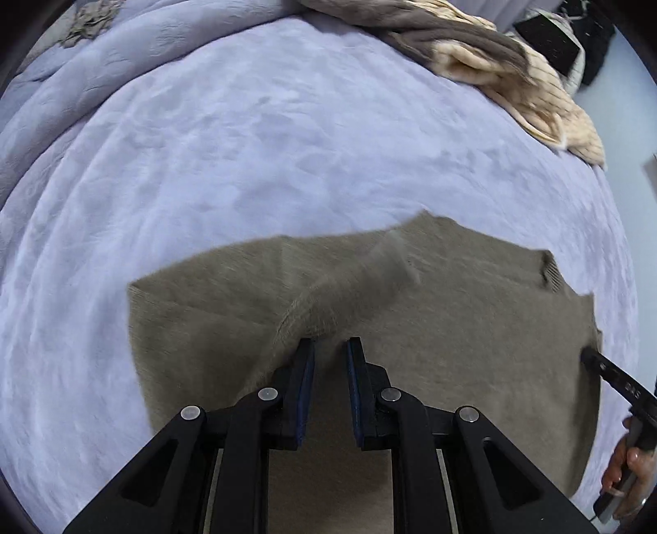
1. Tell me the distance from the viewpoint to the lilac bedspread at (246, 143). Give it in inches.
6.8 in.
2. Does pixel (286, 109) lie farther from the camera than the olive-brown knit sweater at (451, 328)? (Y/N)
Y.
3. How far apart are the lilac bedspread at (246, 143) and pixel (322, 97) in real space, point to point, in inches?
3.5 in.
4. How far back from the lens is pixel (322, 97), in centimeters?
19.3 cm.
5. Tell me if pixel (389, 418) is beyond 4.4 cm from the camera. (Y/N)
Y.
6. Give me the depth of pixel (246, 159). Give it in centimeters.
16.9 cm.
